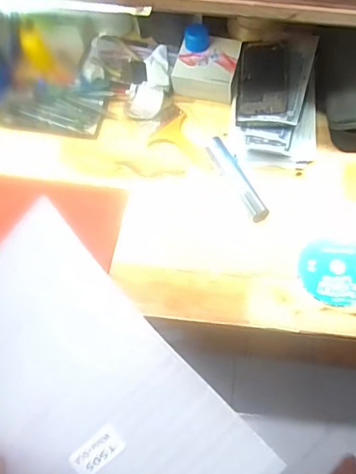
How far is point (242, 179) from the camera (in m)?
0.728
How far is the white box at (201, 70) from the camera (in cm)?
81.4
